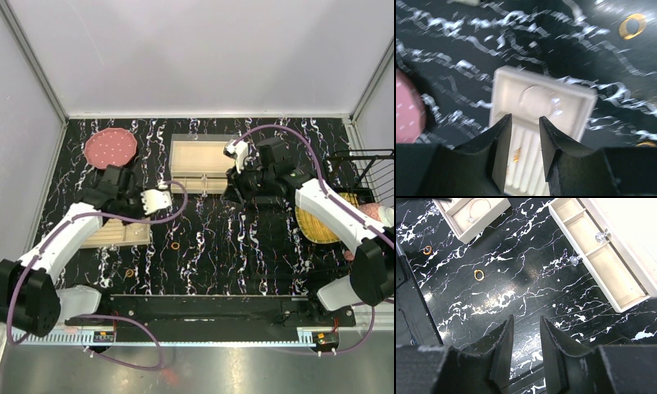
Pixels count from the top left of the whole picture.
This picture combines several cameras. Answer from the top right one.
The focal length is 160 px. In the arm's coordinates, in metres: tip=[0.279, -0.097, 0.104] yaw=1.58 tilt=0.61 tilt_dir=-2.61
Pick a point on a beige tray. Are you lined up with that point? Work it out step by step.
Beige tray: at (581, 107)
Where the gripper would land if lowered vertically: (546, 93)
Offset right in the picture: about 0.051 m
Offset up in the picture: about -0.014 m
Picture right, in the arm's axes = (cos(yaw), sin(yaw)) = (cos(1.58), sin(1.58)) = (-0.009, 1.000)
Picture up, in the arm's axes = (-sin(yaw), cos(yaw)) = (-1.000, -0.009)
Move = offset right * picture right + offset up * picture up = 0.051 * (-0.009, 1.000) + (-0.014) * (-1.000, -0.009) = (0.014, 0.051) m
New position = tip + move = (0.279, -0.097) + (0.014, 0.051) = (0.293, -0.046) m
Distance to move = sqrt(0.014^2 + 0.051^2) = 0.053 m
Lined up (within 0.02 m)? 0.053 >= 0.02, so no
